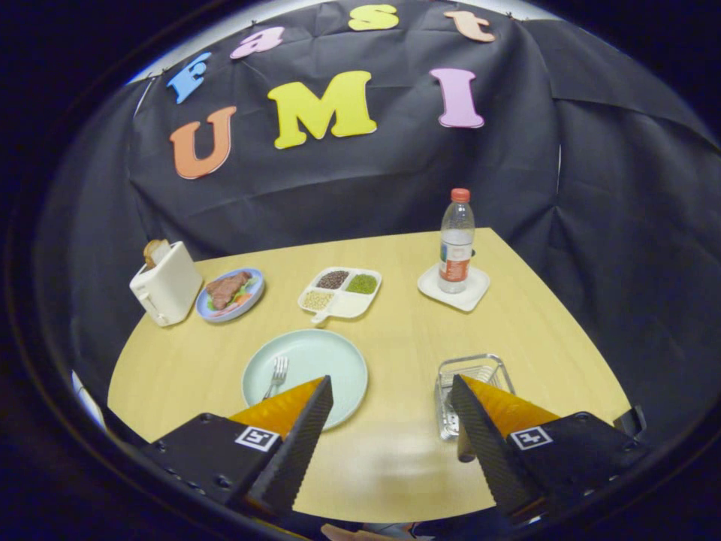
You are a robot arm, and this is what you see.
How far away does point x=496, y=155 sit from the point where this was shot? Around 67.0 cm.
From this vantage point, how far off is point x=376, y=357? Around 36.0 cm.
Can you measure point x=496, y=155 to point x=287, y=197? Around 76.8 cm.
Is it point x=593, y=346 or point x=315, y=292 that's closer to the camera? Point x=593, y=346.
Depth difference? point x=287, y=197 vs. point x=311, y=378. Around 47.0 cm.
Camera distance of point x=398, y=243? Around 69.0 cm.
